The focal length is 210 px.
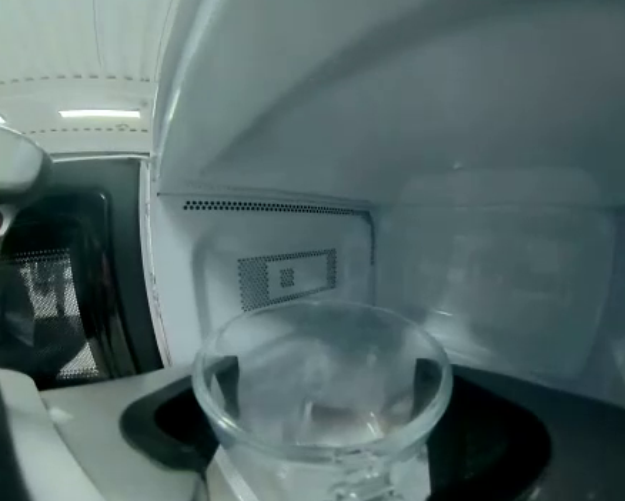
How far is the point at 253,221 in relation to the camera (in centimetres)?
19.0

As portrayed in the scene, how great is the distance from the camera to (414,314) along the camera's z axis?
0.263 metres

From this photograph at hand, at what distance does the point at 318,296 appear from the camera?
273 millimetres

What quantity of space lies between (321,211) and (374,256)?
11.3cm

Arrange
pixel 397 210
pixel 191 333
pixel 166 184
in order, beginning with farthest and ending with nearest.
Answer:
1. pixel 397 210
2. pixel 191 333
3. pixel 166 184

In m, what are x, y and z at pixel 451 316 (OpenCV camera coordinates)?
(0.166, 0.079, 0.222)

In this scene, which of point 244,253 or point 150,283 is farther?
point 244,253

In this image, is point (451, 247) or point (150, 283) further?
point (451, 247)

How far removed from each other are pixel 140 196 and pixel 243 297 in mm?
127

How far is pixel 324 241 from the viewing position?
0.866 ft

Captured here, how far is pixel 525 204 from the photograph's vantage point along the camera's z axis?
0.146 m

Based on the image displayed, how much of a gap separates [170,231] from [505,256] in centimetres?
29.3

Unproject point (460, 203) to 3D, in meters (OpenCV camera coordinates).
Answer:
(0.158, -0.052, 0.199)

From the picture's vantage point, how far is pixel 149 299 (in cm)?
13.9

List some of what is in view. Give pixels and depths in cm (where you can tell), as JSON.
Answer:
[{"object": "back wall", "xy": [504, 253], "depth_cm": 16.9}, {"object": "clear glass cup", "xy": [321, 396]}, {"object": "dark turntable", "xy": [504, 454]}]

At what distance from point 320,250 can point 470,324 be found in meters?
0.200

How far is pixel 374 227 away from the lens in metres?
0.291

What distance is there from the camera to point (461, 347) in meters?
0.201
